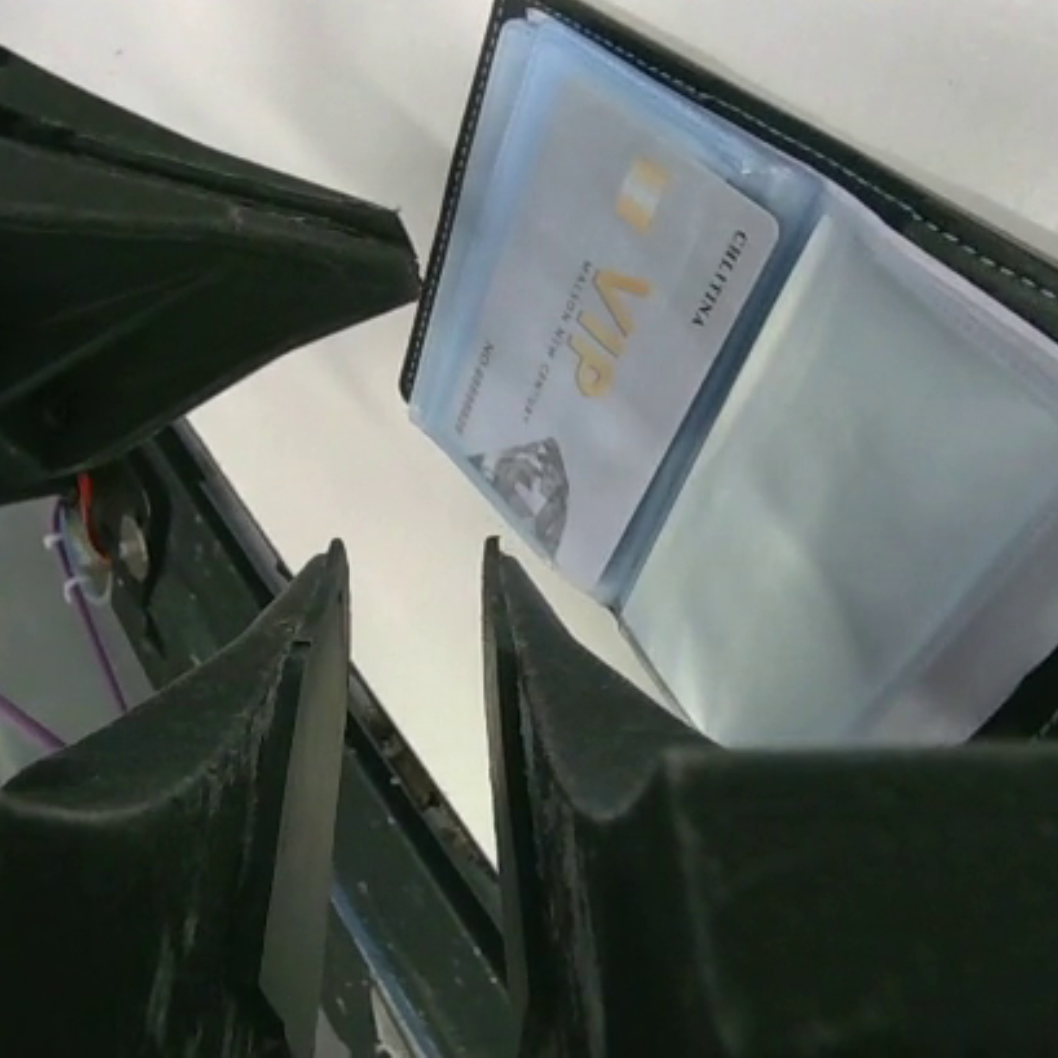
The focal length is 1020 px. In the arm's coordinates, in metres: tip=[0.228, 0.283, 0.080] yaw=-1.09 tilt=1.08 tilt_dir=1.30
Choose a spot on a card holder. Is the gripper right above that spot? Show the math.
Card holder: at (935, 490)
Where the gripper would land: (680, 506)
Error right in the picture ≈ 0.049 m
Error up in the picture ≈ 0.014 m
Picture right, in the arm's axes = (cos(yaw), sin(yaw)) = (cos(-1.09), sin(-1.09)) = (0.462, -0.887)
Picture up, in the arm's axes = (-sin(yaw), cos(yaw)) = (0.887, 0.462)
Move = error right * picture right + error up * picture up = 0.049 * (0.462, -0.887) + 0.014 * (0.887, 0.462) = (0.035, -0.037) m
Target = tip + move = (0.228, 0.283) + (0.035, -0.037) = (0.263, 0.246) m
Distance to move = sqrt(0.035^2 + (-0.037)^2) = 0.051 m
Lined up (within 0.02 m)? 0.051 >= 0.02, so no
